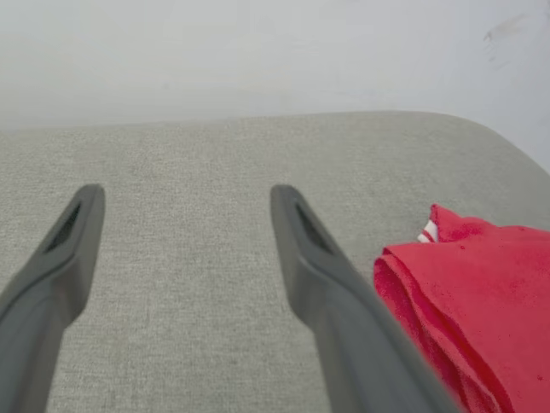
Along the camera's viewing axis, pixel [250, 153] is 366 millimeters out.
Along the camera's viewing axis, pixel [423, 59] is 586 millimeters out.
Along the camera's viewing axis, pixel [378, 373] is 70 millimeters out.
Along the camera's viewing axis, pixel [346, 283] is 82 millimeters out.
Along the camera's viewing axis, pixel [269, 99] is 583 millimeters out.
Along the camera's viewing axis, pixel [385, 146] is 393 millimeters out.
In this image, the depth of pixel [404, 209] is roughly 323 millimeters.
